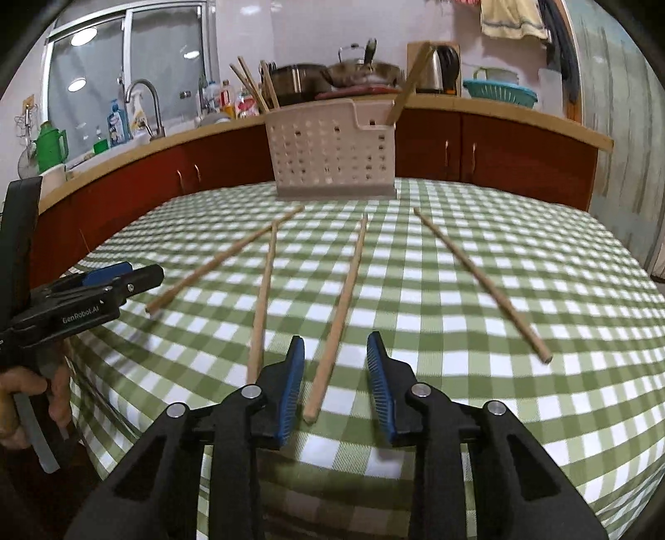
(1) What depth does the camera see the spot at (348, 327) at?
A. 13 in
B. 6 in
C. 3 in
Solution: B
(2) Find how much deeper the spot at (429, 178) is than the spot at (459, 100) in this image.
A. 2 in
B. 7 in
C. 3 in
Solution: B
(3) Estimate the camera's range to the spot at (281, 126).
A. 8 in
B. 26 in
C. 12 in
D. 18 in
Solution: C
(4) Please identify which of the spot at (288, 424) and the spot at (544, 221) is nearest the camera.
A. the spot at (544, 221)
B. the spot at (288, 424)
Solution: B
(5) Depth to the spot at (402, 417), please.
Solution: 3 in.
